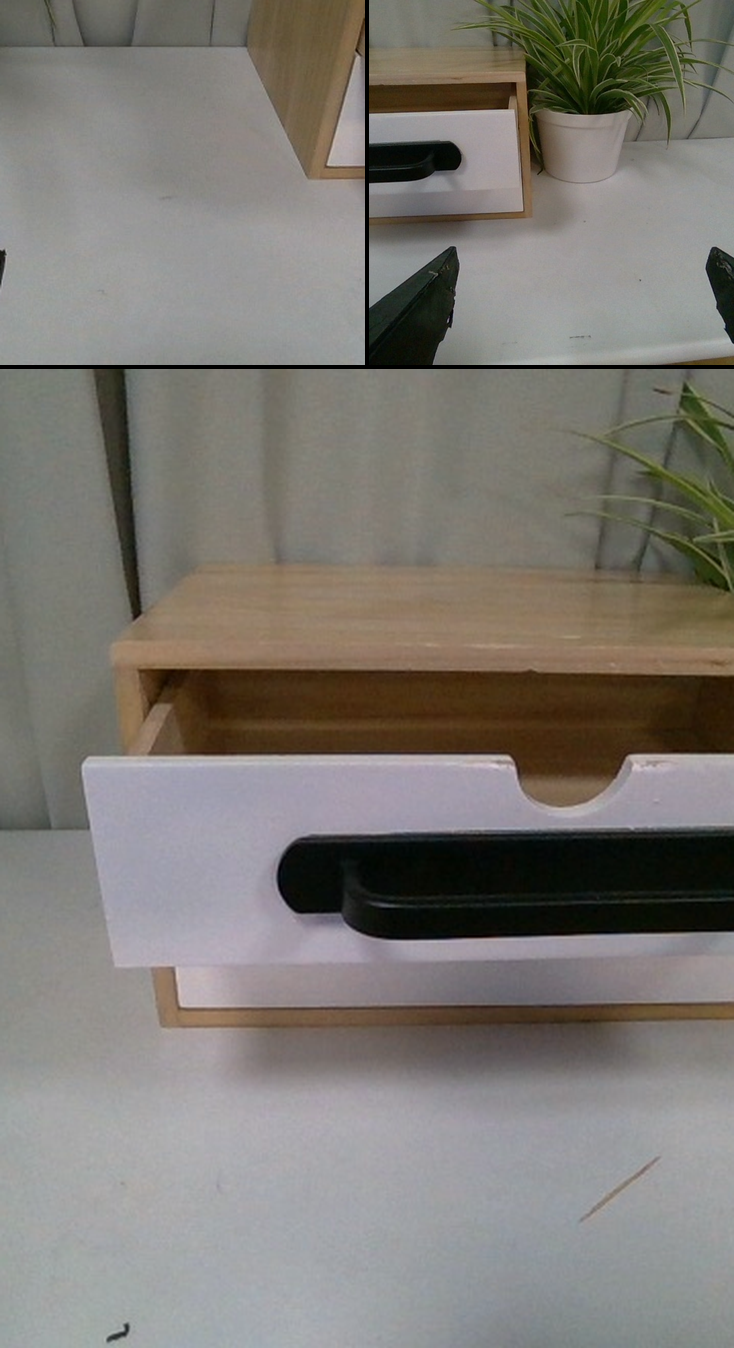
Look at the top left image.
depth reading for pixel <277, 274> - 36.6 centimeters
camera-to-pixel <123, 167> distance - 45.2 centimeters
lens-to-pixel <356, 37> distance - 36.7 centimeters
